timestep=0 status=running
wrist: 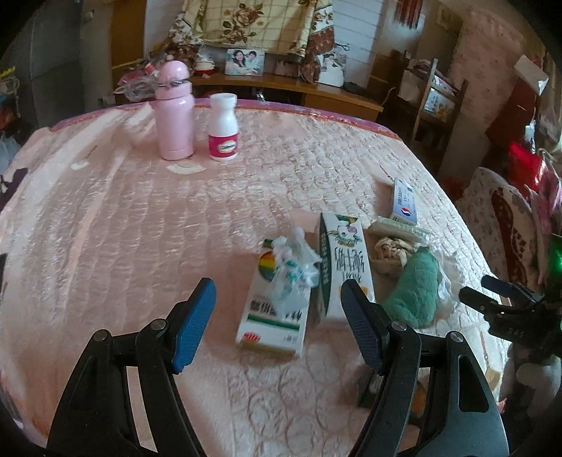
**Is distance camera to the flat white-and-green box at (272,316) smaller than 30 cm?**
Yes.

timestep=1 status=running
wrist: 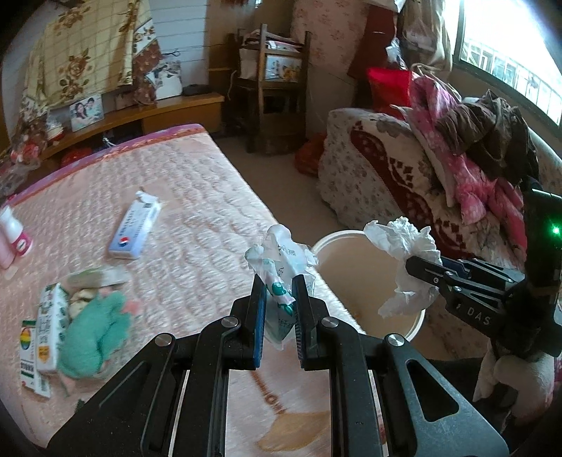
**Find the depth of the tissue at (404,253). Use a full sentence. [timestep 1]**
The distance between the camera and the tissue at (404,253) comes out to 17 cm.

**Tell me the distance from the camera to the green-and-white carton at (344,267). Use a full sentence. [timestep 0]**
The photo places the green-and-white carton at (344,267) at a depth of 18 cm.

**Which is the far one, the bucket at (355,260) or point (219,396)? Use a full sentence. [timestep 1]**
Of the bucket at (355,260) and point (219,396), the one with the larger depth is the bucket at (355,260).

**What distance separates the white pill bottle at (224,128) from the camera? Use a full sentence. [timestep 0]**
As far as I can tell, the white pill bottle at (224,128) is 30 cm from the camera.

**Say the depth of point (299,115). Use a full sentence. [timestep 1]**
Point (299,115) is at a depth of 132 cm.

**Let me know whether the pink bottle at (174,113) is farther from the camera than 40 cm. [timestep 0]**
No.

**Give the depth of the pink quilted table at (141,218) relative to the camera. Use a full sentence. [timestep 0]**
The camera is separated from the pink quilted table at (141,218) by 23 cm.

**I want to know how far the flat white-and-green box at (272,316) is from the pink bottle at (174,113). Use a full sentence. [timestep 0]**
The vector from the flat white-and-green box at (272,316) to the pink bottle at (174,113) has a length of 30 cm.

